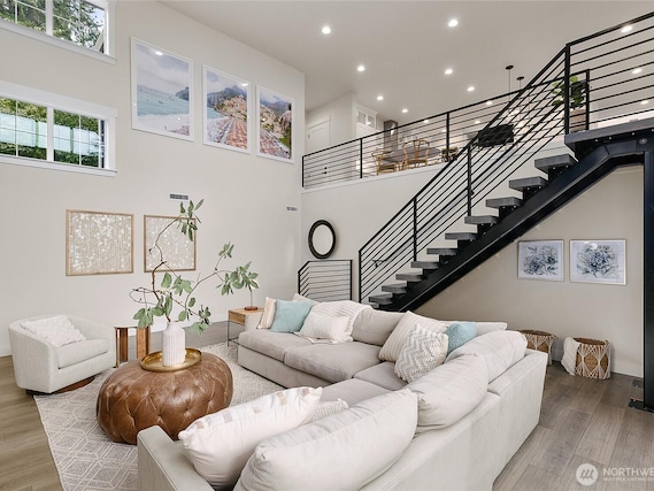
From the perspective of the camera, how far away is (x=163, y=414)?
7.78ft

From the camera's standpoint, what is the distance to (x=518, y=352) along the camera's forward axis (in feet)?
8.45

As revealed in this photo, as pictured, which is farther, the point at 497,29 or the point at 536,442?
the point at 497,29

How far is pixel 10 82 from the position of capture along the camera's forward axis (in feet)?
14.9

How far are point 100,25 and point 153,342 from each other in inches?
207

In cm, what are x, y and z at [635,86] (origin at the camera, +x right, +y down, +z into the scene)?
(724, -374, 822)

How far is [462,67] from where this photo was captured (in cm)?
794

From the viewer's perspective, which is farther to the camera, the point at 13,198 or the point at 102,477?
the point at 13,198

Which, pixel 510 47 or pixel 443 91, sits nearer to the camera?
pixel 510 47

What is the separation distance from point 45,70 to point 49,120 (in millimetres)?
700

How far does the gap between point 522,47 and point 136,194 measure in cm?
811

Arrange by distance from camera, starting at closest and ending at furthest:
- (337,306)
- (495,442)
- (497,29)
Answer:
1. (495,442)
2. (337,306)
3. (497,29)

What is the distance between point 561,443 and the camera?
2641 mm

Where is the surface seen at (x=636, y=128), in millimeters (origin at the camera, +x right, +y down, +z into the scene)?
(2779, -1058, 3143)

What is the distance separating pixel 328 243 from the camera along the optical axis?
762cm

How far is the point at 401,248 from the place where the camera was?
5.95 m

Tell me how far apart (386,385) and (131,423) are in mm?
1912

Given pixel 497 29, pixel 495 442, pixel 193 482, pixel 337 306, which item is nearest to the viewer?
pixel 193 482

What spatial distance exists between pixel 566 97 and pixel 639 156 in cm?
101

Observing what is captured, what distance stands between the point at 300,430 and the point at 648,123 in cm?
392

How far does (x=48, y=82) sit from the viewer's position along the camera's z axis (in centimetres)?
484

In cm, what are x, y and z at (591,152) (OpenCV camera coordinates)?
(274, -97, 360)

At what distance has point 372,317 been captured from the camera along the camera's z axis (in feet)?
12.0
